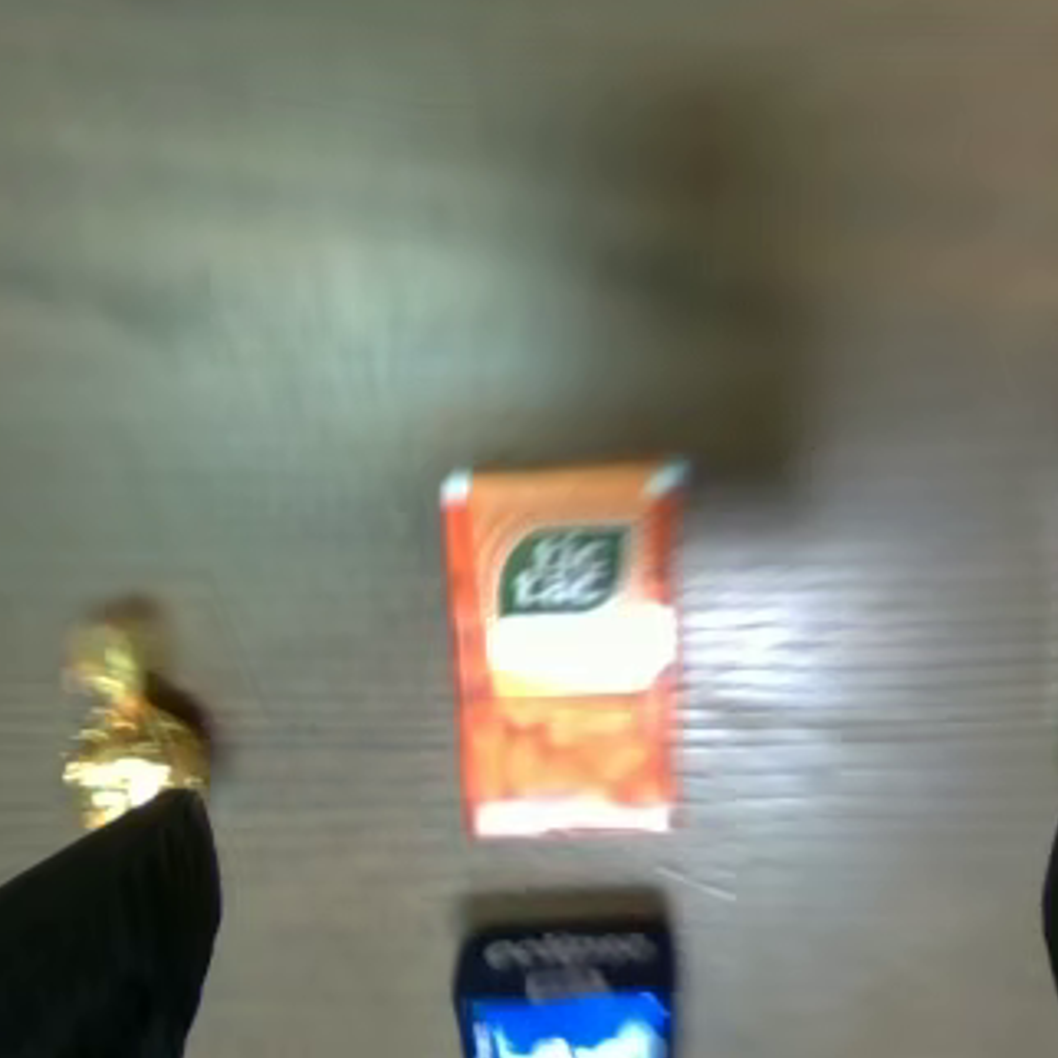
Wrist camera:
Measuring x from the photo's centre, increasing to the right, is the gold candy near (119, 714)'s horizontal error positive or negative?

Negative

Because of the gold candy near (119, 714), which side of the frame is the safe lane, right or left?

Right

